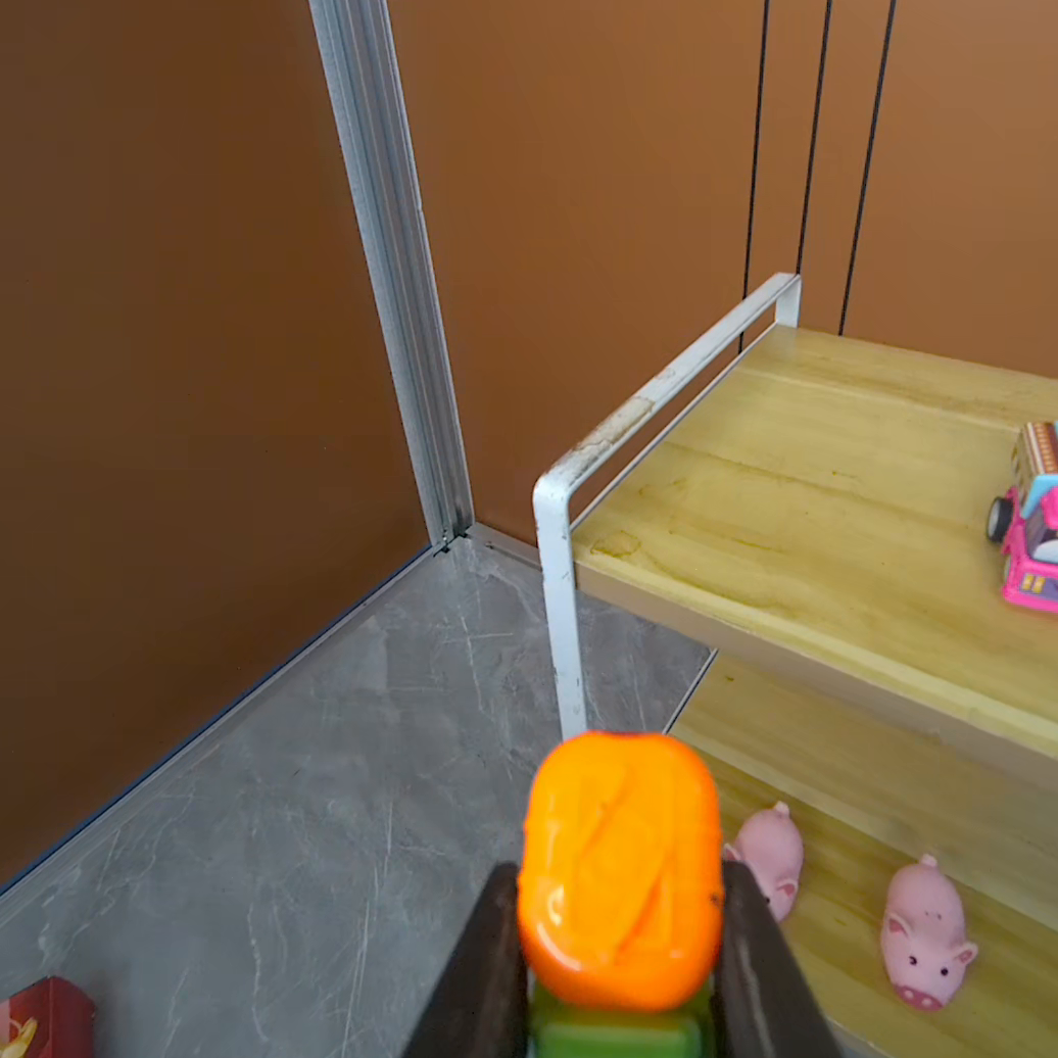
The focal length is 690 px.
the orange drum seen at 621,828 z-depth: 74 millimeters
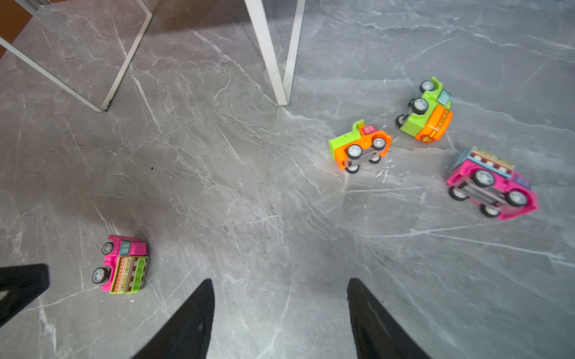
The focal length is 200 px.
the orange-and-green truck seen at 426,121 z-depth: 179 millimeters
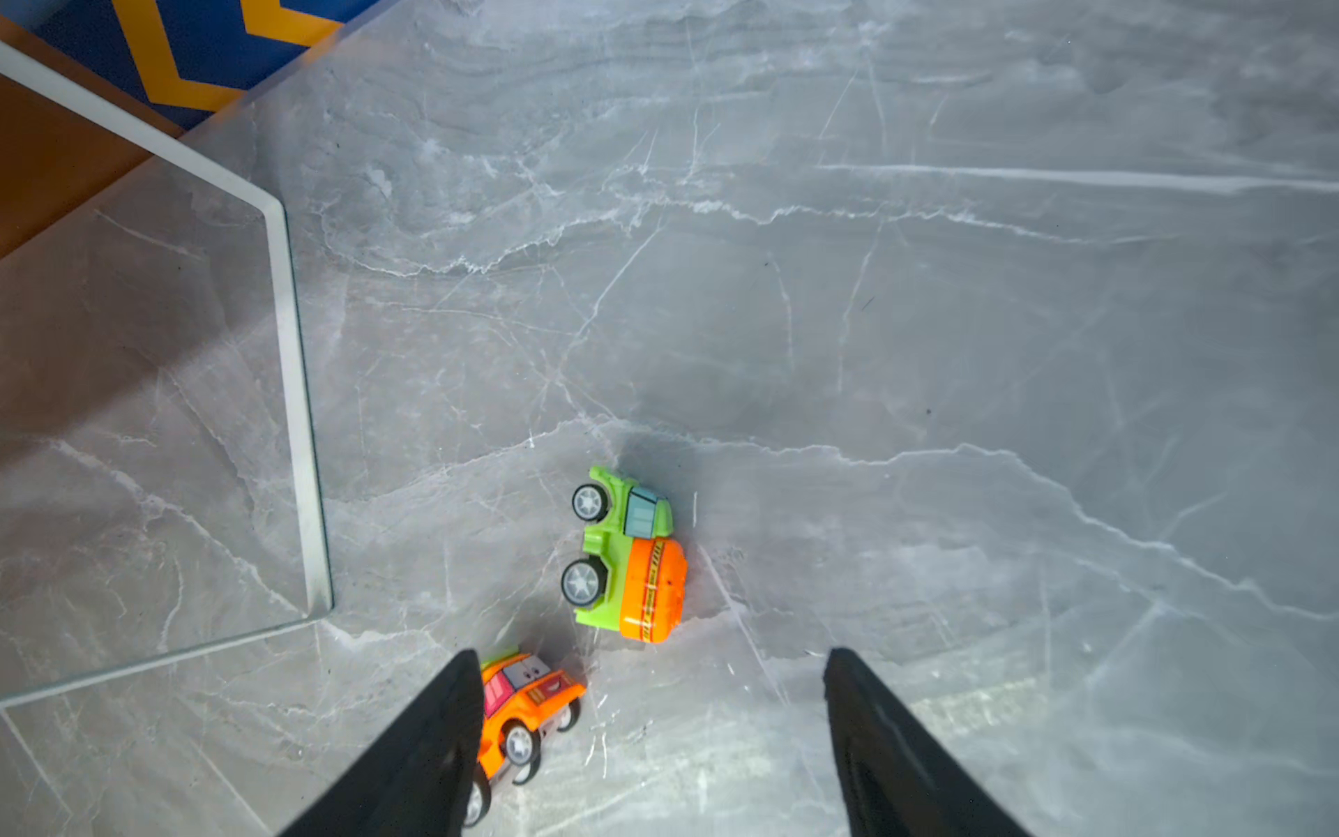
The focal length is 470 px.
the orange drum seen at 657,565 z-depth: 144 millimeters
